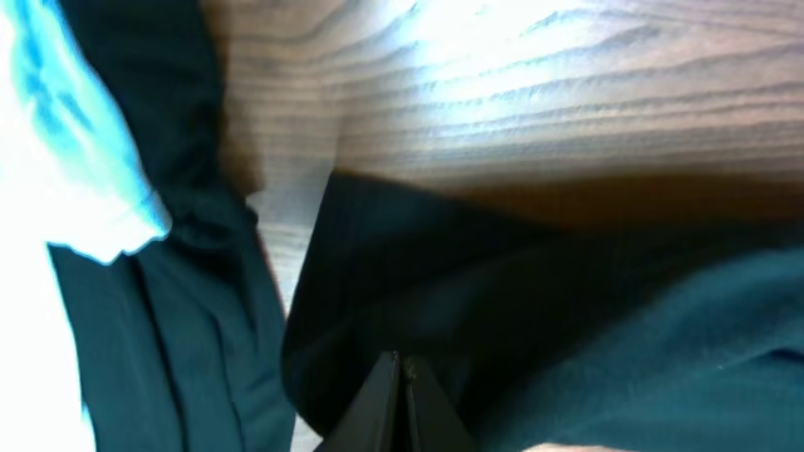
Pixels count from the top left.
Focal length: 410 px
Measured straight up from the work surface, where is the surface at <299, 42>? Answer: 0.0 cm
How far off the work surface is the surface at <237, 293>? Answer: 1.6 cm
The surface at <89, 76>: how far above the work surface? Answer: 4.8 cm
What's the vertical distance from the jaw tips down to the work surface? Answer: 14.3 cm
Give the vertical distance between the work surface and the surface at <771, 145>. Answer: 0.0 cm
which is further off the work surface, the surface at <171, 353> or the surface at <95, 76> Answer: the surface at <95, 76>
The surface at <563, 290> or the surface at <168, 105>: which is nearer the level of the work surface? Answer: the surface at <563, 290>
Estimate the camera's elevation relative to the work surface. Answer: 21.2 cm
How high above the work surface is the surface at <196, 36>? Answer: 3.0 cm
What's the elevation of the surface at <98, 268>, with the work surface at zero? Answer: 2.2 cm
